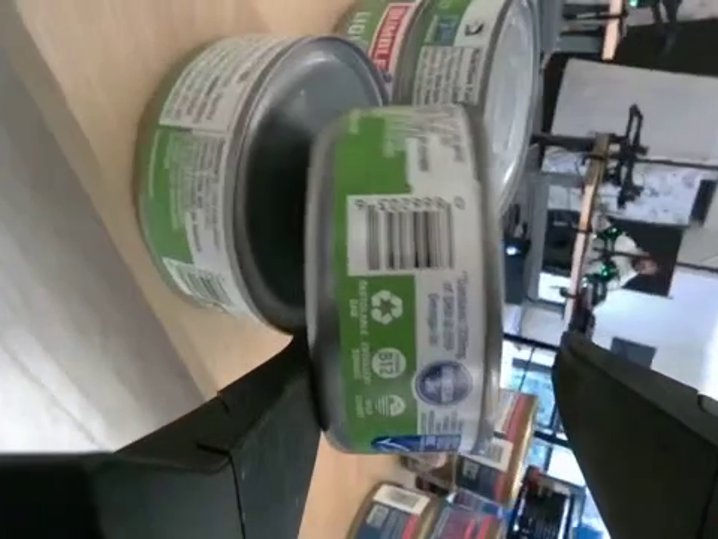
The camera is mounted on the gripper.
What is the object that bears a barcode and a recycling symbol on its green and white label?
It is a short, round metal food can.
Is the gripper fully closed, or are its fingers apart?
The gripper is open, with its fingers apart.
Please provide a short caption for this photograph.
Tinned goods before a robotic gripper
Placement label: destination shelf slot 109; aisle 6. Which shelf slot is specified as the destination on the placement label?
The specified destination is shelf slot 109.
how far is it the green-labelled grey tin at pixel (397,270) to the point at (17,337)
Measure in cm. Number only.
13.7
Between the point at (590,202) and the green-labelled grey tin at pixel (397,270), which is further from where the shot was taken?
point at (590,202)
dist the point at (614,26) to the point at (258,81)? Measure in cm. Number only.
311.9
